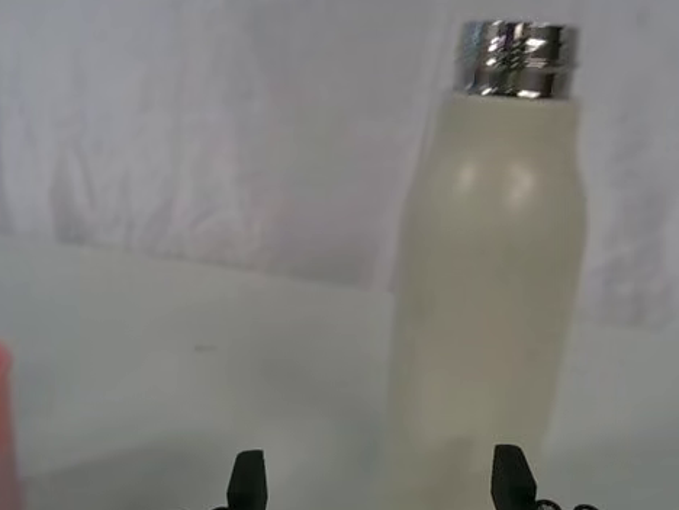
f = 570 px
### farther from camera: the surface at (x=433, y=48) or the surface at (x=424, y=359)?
The surface at (x=433, y=48).

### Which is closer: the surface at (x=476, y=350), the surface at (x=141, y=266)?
The surface at (x=476, y=350).

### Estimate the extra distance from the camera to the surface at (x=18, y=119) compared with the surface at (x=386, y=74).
13.6 cm.

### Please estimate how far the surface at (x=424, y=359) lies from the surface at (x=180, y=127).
51.6 cm.

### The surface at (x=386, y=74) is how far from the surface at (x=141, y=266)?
31.3 cm.

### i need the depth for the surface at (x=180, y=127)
63.8 cm.

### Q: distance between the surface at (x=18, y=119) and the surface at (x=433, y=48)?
49.6 cm.

